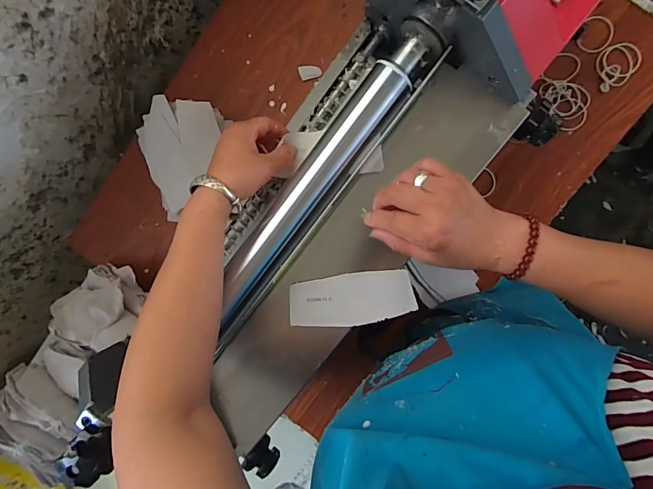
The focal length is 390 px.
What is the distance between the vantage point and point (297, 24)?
59.6cm

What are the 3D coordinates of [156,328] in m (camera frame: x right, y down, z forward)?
(-0.144, 0.071, 0.325)

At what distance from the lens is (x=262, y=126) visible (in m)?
0.420

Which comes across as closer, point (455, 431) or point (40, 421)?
point (455, 431)

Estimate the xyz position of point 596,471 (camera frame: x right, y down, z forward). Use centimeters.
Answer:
(14.1, 11.9, 20.4)

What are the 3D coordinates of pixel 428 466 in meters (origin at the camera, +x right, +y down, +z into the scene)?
(0.061, 0.134, 0.234)

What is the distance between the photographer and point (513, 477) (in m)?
0.215

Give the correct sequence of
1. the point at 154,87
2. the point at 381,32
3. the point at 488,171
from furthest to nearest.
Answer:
the point at 154,87
the point at 488,171
the point at 381,32

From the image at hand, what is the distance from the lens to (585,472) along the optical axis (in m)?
0.206

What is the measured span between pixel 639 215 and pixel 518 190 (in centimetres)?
98.1

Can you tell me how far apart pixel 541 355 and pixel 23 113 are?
2.308 ft

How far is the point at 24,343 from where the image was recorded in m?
0.908

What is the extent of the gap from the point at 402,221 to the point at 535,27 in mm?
220

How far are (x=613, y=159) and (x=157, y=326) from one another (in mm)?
1440

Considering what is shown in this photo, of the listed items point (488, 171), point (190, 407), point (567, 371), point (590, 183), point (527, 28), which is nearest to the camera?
point (567, 371)

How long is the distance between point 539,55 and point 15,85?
2.106ft

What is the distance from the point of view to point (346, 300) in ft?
1.423

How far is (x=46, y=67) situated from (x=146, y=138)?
0.157 m

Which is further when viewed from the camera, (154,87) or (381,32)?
(154,87)

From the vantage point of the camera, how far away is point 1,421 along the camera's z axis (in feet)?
1.889

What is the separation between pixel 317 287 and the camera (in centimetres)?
43.4

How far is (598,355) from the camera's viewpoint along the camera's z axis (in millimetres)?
255

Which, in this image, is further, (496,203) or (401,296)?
(496,203)
